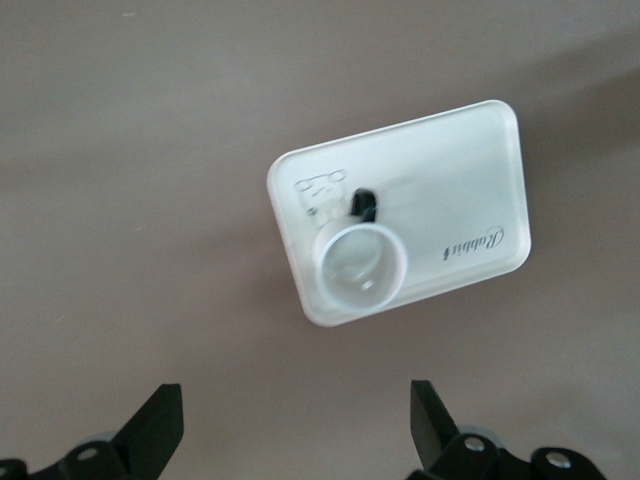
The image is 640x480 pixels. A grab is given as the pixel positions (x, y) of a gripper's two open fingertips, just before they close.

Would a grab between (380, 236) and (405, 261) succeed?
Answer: No

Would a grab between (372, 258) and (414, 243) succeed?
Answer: Yes

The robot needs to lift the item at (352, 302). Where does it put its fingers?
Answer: [[376, 249], [399, 230]]

